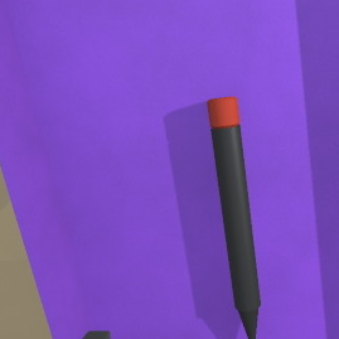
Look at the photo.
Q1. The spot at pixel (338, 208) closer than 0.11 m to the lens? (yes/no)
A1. no

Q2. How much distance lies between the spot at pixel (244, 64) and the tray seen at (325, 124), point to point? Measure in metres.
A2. approx. 0.040 m

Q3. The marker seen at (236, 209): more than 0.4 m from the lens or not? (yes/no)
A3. no

